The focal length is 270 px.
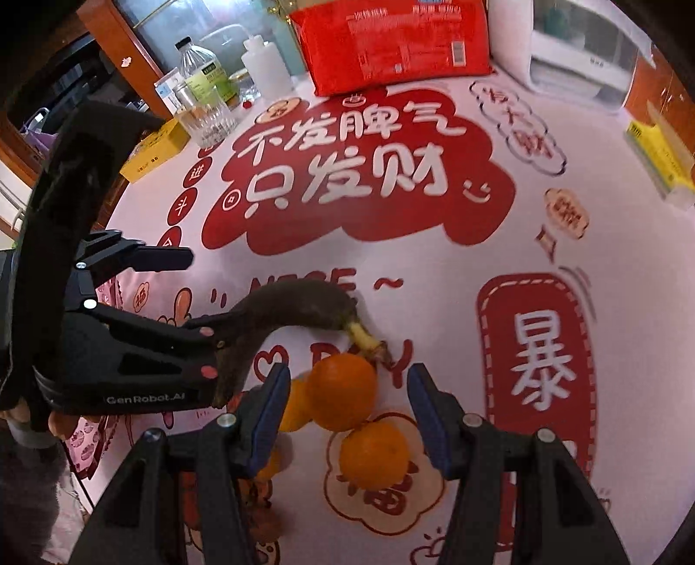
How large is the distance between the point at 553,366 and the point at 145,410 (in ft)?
0.768

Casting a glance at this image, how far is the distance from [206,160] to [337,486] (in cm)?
43.7

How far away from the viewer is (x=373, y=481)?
4.65 inches

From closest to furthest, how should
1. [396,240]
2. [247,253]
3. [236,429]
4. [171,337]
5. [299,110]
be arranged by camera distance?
[236,429]
[171,337]
[396,240]
[247,253]
[299,110]

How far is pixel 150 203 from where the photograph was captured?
334 millimetres

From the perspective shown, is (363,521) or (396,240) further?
(396,240)

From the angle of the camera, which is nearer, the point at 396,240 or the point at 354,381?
the point at 354,381

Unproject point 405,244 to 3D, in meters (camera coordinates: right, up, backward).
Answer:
(0.044, 0.042, -0.197)

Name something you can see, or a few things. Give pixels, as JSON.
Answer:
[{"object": "red plastic multipack", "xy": [391, 39]}]

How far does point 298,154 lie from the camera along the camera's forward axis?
26.8cm

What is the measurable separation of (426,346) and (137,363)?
0.163 meters

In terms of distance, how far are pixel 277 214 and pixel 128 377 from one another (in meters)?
0.200

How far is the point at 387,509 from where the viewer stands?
13.4cm

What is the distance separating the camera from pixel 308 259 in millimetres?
212

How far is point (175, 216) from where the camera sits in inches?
11.44

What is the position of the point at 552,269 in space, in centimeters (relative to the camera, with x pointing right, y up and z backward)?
(15.9, 2.4, -16.2)

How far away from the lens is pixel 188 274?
0.243 m

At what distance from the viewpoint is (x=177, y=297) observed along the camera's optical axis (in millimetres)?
237
